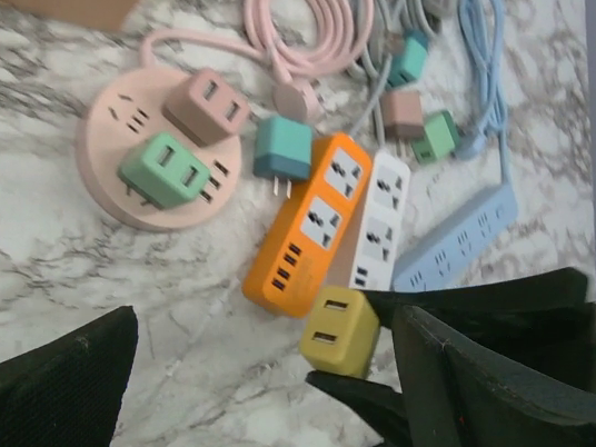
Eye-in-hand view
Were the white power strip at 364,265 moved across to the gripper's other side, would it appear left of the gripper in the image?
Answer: Yes.
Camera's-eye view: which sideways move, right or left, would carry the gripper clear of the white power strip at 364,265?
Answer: Left.
